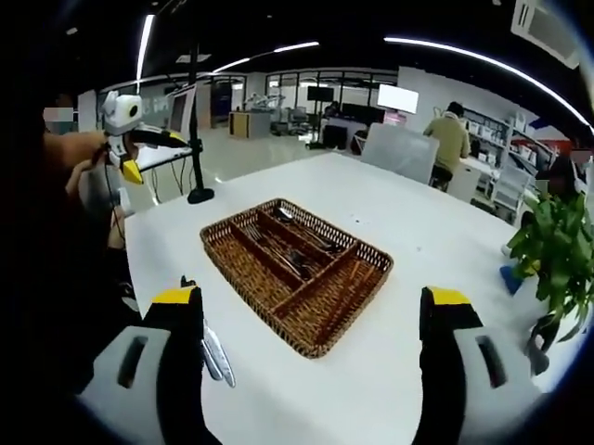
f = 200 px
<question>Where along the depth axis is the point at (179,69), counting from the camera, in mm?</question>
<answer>4060</answer>
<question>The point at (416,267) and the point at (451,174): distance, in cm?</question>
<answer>203.8</answer>
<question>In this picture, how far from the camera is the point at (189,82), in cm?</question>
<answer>58.0</answer>
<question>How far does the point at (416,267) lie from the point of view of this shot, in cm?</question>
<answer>40.8</answer>
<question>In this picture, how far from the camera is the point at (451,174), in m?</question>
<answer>1.800</answer>
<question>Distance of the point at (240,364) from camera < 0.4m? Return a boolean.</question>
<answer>true</answer>
